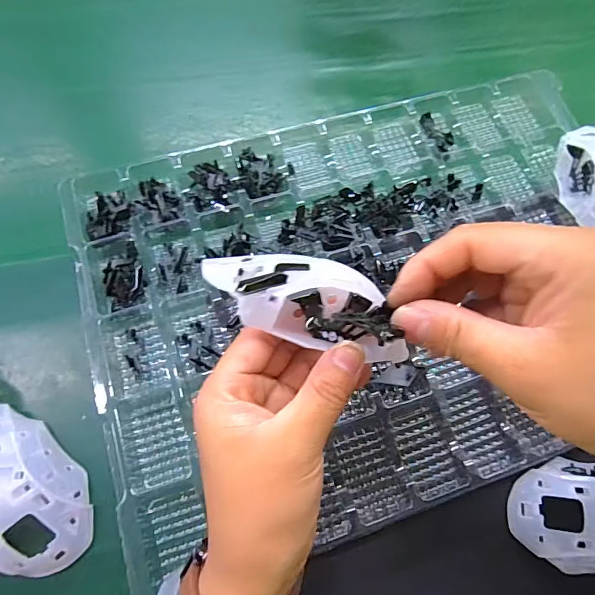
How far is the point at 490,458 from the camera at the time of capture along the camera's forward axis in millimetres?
281

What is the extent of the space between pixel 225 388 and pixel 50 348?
19.9 cm

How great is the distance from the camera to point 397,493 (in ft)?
0.89

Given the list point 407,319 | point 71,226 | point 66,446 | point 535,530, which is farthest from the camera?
point 71,226

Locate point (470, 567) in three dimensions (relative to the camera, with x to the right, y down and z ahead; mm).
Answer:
(124, 193, 288)

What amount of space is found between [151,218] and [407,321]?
251 mm

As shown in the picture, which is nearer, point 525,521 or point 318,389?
point 318,389

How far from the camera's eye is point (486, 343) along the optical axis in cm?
15.5

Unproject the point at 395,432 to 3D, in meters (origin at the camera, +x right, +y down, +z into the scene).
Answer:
(0.068, 0.094, 0.288)

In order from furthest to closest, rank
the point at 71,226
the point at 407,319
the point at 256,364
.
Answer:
the point at 71,226 → the point at 256,364 → the point at 407,319

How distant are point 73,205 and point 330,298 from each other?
241mm

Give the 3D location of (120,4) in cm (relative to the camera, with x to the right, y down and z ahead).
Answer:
(-31.9, -52.9, 84.7)

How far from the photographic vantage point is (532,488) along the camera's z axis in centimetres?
27.1

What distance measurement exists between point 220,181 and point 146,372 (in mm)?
163

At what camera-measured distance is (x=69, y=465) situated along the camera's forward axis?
0.28 metres

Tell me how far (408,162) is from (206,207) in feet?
0.58

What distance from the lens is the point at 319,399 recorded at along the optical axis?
181 millimetres

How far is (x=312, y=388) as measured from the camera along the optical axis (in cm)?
18.5

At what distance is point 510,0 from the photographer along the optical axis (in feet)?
1.84

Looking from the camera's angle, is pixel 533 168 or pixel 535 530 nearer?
pixel 535 530

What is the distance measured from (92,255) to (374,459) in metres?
0.25

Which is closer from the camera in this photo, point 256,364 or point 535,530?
point 256,364

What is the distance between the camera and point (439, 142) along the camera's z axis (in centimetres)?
38.3
